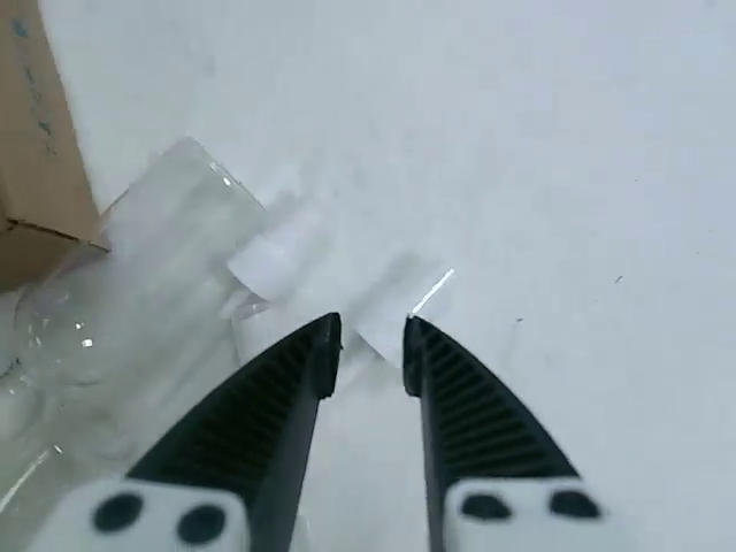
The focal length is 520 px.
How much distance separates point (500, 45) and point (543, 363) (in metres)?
0.140

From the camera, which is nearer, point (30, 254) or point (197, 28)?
point (30, 254)

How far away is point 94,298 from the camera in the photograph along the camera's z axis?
21.0 cm

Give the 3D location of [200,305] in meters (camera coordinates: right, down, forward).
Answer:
(-0.073, 0.012, 0.211)

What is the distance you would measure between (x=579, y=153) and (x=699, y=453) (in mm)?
126

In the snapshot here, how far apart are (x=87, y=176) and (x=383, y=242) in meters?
0.131

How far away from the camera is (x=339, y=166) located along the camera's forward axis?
0.726ft

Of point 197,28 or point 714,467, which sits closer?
point 714,467

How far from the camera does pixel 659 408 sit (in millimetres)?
197

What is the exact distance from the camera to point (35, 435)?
20.5cm

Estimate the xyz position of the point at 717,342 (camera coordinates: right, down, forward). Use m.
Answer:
(0.130, 0.025, 0.201)

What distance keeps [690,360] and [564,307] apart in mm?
51

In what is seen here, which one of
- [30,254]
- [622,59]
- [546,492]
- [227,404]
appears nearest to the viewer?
[546,492]

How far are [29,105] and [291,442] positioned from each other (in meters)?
0.171

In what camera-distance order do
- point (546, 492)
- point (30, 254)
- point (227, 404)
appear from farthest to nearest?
point (30, 254) → point (227, 404) → point (546, 492)

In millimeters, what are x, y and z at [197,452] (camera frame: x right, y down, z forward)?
(-31, 30, 88)

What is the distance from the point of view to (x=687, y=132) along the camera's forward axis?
219mm

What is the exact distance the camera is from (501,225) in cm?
21.3

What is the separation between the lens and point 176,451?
0.289ft

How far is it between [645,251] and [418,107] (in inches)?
4.39

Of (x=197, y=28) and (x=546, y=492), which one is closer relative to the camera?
(x=546, y=492)

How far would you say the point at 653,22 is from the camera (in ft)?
0.755

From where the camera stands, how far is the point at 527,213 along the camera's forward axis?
214 mm
